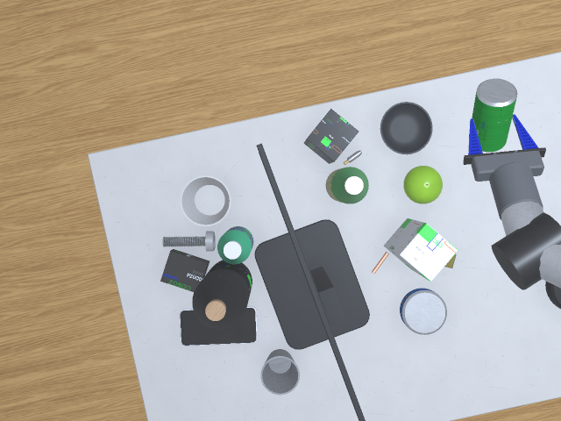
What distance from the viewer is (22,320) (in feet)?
6.821

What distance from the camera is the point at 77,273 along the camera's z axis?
6.807ft

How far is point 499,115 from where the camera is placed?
115.3 centimetres

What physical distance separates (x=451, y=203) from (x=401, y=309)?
226mm

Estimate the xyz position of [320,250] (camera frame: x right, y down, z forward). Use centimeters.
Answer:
(7.6, 7.6, 132.7)

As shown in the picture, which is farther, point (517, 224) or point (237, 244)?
point (237, 244)

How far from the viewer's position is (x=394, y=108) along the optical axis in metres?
1.310

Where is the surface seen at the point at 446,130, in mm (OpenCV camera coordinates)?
(318, -154, 1330)

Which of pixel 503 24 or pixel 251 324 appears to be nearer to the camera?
pixel 251 324

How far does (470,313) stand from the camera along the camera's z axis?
134.3 centimetres

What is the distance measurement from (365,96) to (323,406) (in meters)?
0.606

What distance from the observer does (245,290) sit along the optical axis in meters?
1.121

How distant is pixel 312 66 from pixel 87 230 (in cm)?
83.0

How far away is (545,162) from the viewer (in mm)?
1333

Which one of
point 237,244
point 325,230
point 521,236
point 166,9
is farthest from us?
point 166,9

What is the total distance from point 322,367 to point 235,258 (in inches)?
13.01

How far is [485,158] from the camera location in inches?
44.57
